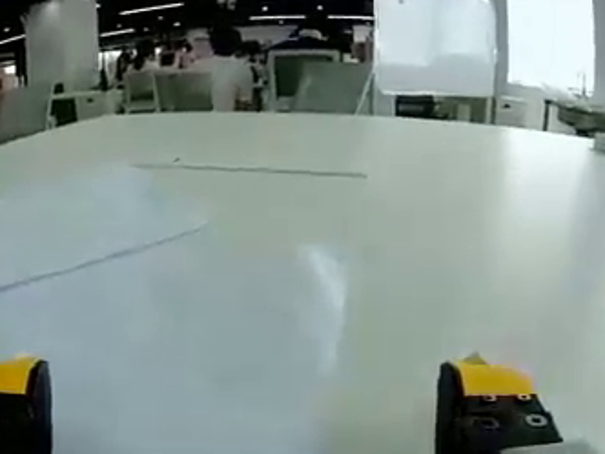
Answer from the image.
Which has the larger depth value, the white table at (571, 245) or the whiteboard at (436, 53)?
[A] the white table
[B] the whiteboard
B
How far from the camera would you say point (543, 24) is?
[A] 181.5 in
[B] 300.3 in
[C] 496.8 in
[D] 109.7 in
D
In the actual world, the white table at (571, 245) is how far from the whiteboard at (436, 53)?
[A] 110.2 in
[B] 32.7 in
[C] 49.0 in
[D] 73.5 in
D
